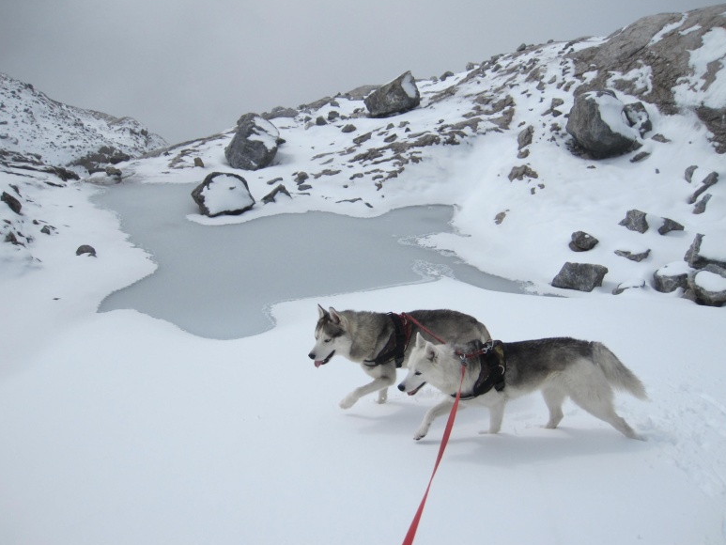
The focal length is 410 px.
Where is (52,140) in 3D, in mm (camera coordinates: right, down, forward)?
(-34275, -14547, 45331)

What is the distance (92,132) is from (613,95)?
5822cm

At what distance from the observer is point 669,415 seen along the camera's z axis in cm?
441

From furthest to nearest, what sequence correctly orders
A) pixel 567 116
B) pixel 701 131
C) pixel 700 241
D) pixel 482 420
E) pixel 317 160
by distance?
pixel 317 160, pixel 567 116, pixel 701 131, pixel 700 241, pixel 482 420

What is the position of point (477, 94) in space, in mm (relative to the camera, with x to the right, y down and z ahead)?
(9233, -14338, 33424)

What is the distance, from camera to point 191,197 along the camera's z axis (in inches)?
869

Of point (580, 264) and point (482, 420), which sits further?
point (580, 264)

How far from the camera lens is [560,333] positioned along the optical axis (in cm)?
747

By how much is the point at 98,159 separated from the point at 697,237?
174 feet

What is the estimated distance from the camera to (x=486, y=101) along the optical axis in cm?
3091

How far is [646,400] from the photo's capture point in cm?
422

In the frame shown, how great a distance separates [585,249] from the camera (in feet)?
49.8

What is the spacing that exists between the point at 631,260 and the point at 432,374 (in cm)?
1265

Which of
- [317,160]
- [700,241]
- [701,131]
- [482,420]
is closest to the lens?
[482,420]

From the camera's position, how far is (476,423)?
4924 mm

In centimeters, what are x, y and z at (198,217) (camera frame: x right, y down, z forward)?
(-793, -265, 1986)

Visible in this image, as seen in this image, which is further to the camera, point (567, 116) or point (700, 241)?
point (567, 116)

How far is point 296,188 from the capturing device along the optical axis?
2410 cm

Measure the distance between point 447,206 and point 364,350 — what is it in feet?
60.8

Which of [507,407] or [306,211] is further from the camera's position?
[306,211]

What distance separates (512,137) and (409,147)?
6.22 metres

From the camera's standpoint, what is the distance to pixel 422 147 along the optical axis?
26242mm

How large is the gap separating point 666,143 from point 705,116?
1930mm
